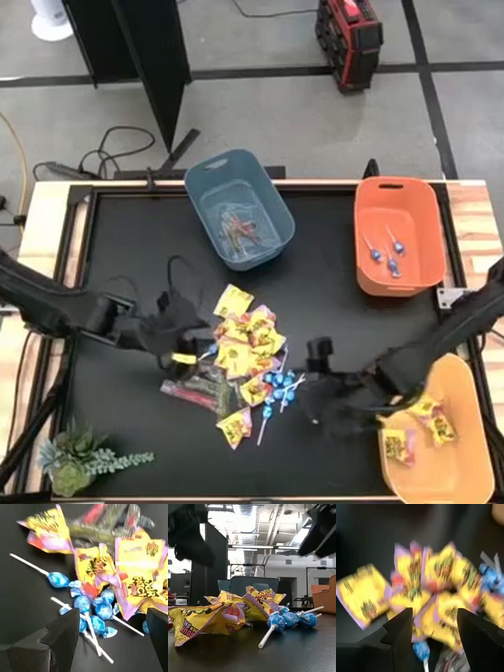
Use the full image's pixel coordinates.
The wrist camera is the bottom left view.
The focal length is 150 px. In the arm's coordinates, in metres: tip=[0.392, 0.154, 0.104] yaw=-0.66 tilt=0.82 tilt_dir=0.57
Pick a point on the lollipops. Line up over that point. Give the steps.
Lollipops: at (82, 603)
Going straight down, the gripper lands at: (80, 631)
Error right in the picture ≈ -0.003 m
Error up in the picture ≈ 0.032 m
Picture right, in the arm's axes = (cos(yaw), sin(yaw)) = (cos(-0.66), sin(-0.66)) = (0.790, -0.613)
Picture up, in the arm's axes = (-sin(yaw), cos(yaw)) = (0.613, 0.790)
Move = error right × picture right + error up × picture up = -0.003 × (0.790, -0.613) + 0.032 × (0.613, 0.790) = (0.017, 0.027) m
Target = tip + move = (0.392, 0.154) + (0.017, 0.027) = (0.409, 0.181) m
Length of the move = √(0.017² + 0.027²) = 0.032 m
Lined up before moving (within 0.02 m)? 0.032 ≥ 0.02, so no
